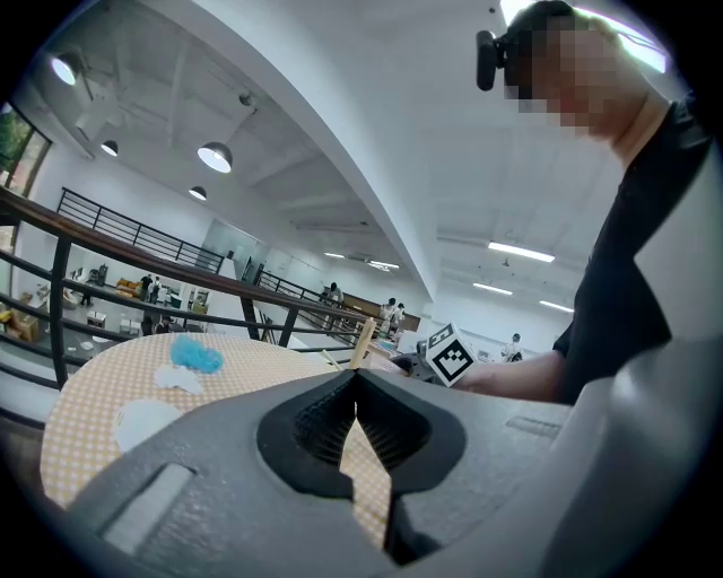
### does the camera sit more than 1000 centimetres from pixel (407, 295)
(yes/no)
No

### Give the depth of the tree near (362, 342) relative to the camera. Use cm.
32.3 centimetres

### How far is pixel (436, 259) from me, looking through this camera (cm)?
464.5 centimetres

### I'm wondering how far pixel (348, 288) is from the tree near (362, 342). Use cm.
664.3 centimetres

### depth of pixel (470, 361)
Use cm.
22.5 centimetres

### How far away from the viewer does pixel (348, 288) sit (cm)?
695.7 centimetres

